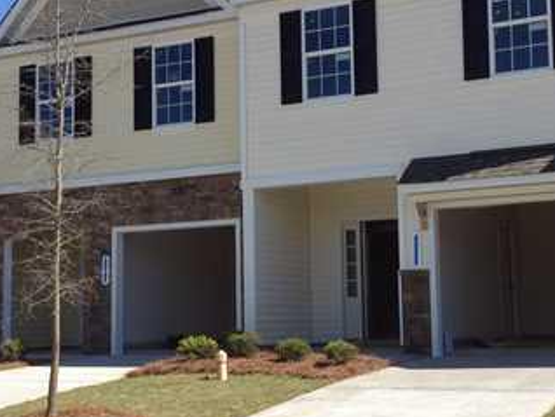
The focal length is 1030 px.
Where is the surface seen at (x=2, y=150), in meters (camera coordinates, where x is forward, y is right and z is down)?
(22.68, -5.99, -1.26)

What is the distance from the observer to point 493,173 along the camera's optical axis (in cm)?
1609

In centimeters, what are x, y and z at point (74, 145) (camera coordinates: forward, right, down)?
(2165, -423, -131)

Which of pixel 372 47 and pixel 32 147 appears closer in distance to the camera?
pixel 372 47

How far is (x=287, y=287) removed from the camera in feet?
67.1

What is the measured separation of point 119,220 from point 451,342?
738 centimetres

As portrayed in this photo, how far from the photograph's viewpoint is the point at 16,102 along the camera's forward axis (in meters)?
22.5

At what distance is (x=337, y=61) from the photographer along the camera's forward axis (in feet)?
61.7

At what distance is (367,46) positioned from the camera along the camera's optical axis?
18.3m

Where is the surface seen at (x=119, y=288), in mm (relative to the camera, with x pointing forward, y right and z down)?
(21017, -3188, 1619)

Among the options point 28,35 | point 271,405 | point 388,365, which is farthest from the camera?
point 28,35

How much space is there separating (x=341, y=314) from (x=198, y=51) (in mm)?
6018

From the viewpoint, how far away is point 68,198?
71.1 ft

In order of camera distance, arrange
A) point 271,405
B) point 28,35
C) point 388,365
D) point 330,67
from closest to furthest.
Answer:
point 271,405, point 388,365, point 330,67, point 28,35

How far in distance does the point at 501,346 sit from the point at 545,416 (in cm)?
830

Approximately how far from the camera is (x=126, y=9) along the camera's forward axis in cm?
2183

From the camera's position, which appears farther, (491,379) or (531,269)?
(531,269)

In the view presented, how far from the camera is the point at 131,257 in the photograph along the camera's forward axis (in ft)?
70.6

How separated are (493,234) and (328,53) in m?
5.27

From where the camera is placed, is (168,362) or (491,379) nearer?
(491,379)

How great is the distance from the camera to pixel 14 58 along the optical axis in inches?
889

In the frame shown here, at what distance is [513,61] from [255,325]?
6677 mm

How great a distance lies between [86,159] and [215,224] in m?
3.39
